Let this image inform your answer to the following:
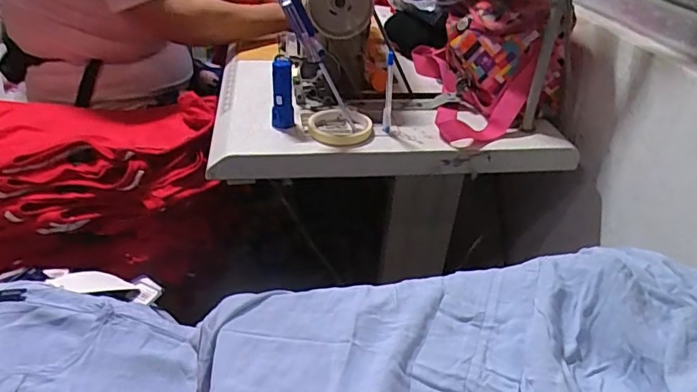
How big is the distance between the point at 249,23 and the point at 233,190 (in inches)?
13.48

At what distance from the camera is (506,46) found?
761mm

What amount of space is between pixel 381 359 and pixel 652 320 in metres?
0.23

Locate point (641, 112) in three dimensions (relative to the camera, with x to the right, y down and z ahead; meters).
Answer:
(0.391, -0.111, 0.672)

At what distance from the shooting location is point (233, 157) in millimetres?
669

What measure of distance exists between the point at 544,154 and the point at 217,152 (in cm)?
46.4

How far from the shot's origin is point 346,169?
27.80 inches

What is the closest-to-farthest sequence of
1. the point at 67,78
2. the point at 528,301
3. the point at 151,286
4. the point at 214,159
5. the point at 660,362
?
1. the point at 660,362
2. the point at 528,301
3. the point at 214,159
4. the point at 151,286
5. the point at 67,78

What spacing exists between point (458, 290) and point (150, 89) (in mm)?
880

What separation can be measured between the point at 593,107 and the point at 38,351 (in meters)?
0.81

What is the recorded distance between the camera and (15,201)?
72.8 centimetres

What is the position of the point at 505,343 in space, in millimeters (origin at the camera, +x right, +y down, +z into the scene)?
(131, 124, 422)

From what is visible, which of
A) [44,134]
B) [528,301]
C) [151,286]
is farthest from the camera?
[44,134]

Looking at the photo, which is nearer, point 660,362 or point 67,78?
point 660,362

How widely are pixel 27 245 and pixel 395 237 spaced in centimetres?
60.0

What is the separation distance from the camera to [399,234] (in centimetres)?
92.3

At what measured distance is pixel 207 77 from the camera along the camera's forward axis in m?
1.32

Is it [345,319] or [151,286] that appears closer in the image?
[345,319]

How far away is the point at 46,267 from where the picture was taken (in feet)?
2.46

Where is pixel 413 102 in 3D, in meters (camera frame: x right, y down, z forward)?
(0.109, -0.157, 0.842)

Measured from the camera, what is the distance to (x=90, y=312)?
1.956 feet

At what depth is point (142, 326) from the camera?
0.61m

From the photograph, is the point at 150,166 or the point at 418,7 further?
the point at 418,7
